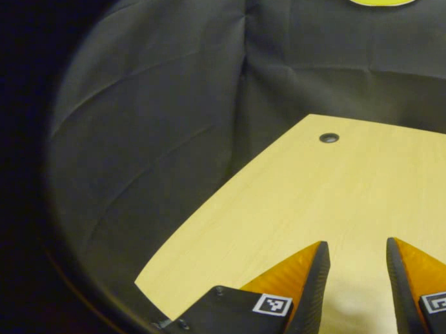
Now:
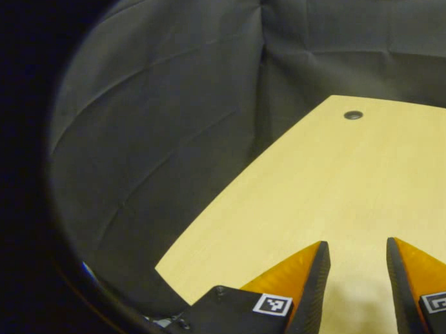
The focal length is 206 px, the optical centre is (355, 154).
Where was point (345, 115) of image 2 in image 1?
[322, 136]
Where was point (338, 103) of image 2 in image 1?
[315, 123]
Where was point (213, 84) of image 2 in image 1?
[192, 98]
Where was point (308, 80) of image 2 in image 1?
[287, 98]
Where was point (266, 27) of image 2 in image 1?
[249, 38]
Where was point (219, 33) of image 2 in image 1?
[201, 44]
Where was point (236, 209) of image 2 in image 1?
[205, 234]
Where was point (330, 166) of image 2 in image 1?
[300, 193]
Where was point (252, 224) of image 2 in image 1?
[219, 251]
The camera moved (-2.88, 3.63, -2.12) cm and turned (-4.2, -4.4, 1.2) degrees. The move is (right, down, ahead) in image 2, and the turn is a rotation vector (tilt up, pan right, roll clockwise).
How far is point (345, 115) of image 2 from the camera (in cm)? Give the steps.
Match in image 1: (322, 136)
Lens distortion: too large to triangulate
Depth by eye ~ 70.0 cm
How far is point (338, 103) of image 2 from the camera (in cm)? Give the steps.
Match in image 1: (315, 123)
Lens distortion: too large to triangulate
Depth by eye ~ 79.5 cm
